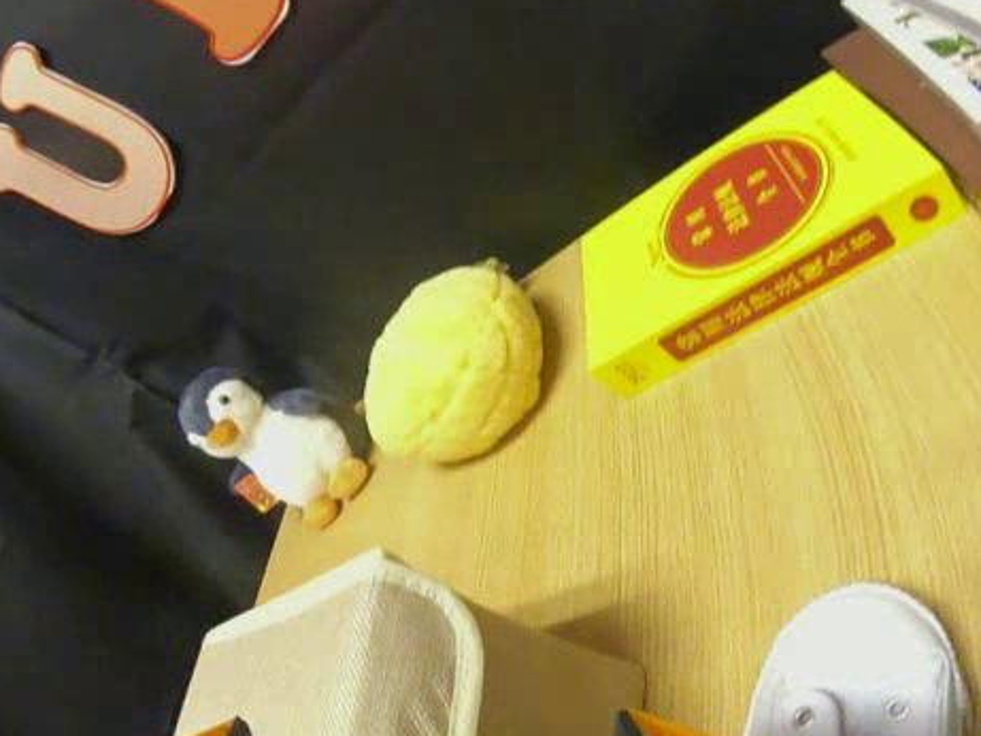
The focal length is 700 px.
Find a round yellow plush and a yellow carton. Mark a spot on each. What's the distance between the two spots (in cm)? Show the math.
Round yellow plush: at (456, 349), depth ≈ 51.1 cm
Yellow carton: at (816, 190), depth ≈ 36.1 cm
Gap in the image plane ≈ 24.3 cm
Depth gap = 51.1 - 36.1 = 15.0 cm
Straight-line distance = sqrt(gap in the image plane^2 + depth gap^2) = sqrt(24.3^2 + 15.0^2) = 28.6 cm
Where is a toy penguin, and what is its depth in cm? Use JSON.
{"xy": [277, 435], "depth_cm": 72.0}
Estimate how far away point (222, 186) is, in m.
0.784
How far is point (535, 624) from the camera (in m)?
0.425
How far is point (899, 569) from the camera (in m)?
0.251
